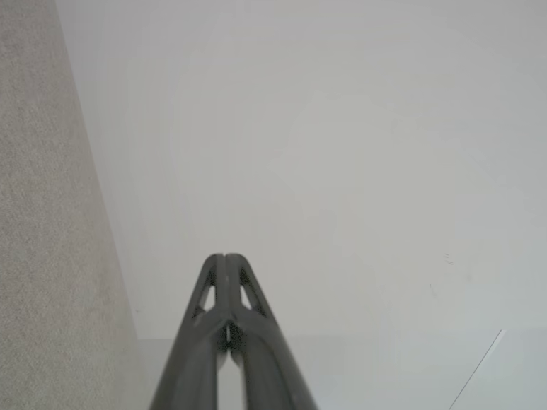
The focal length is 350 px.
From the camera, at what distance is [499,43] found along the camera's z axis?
49.1 cm

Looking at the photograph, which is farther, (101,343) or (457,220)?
(457,220)

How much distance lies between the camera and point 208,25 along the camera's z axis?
46.2 centimetres

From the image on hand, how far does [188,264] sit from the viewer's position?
688 mm

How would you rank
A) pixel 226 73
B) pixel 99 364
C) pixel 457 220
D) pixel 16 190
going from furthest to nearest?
pixel 457 220
pixel 226 73
pixel 99 364
pixel 16 190

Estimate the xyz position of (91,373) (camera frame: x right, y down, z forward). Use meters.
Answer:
(-0.185, 0.173, 0.330)

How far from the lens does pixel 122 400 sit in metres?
0.43

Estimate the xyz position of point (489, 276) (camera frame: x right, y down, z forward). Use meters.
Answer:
(0.414, 0.138, 0.721)

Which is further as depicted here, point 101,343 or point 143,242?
point 143,242

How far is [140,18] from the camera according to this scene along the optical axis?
452 millimetres

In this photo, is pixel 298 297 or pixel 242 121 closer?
pixel 242 121

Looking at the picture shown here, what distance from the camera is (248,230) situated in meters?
0.64

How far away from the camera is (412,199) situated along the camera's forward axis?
609 millimetres

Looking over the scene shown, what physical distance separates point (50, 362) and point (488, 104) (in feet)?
2.02

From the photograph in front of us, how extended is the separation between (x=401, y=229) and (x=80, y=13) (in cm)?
60.6

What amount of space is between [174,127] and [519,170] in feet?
1.79

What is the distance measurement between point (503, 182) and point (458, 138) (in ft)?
0.40

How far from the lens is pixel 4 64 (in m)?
0.22

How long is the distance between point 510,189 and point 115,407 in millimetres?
671

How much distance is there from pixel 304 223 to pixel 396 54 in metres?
0.30

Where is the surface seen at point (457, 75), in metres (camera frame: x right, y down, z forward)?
(0.247, -0.175, 0.505)

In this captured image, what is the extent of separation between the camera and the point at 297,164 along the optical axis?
0.57 meters

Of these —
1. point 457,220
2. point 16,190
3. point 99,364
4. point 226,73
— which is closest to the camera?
point 16,190
